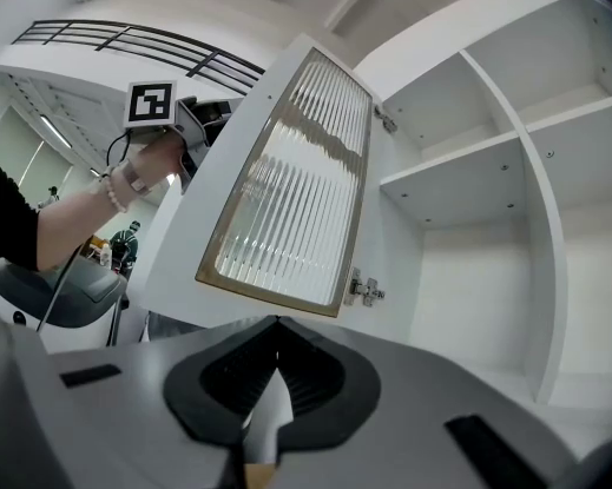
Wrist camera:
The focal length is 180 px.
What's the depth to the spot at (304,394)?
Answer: ~82 millimeters
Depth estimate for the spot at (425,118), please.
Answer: ~426 millimeters
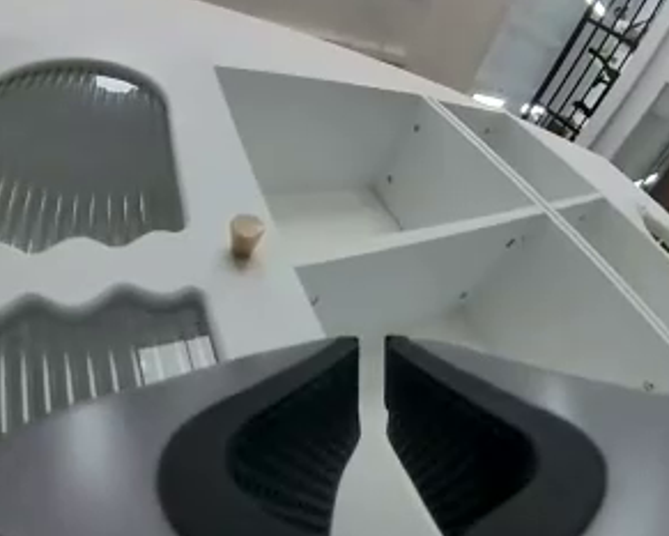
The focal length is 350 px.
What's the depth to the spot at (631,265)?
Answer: ~554 millimeters
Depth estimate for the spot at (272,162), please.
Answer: ~559 millimeters
